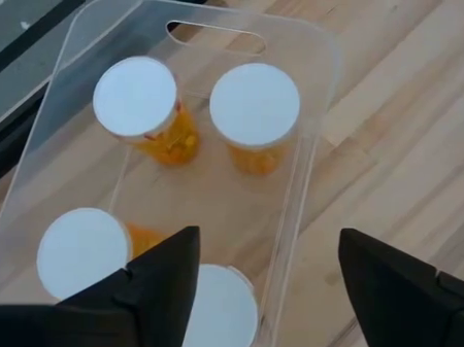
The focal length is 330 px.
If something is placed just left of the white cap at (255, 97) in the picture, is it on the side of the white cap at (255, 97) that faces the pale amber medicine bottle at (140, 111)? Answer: yes
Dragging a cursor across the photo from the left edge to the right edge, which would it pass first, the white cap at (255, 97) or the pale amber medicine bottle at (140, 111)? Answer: the pale amber medicine bottle
